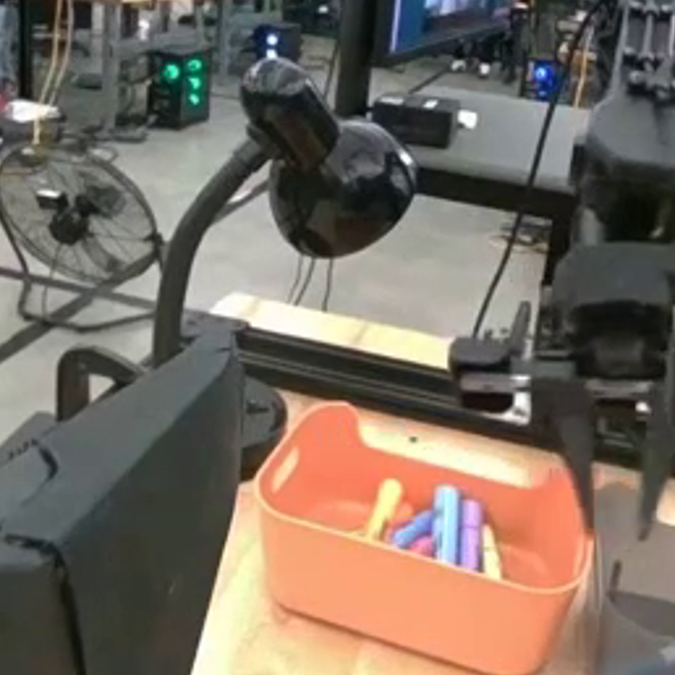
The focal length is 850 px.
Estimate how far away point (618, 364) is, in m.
0.451
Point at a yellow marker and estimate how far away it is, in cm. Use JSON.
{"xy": [391, 493], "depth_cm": 60.6}
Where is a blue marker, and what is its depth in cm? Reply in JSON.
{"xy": [448, 503], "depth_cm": 59.5}
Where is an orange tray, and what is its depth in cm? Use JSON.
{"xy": [482, 623], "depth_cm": 47.5}
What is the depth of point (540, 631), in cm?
46.8
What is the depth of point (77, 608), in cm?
6.1
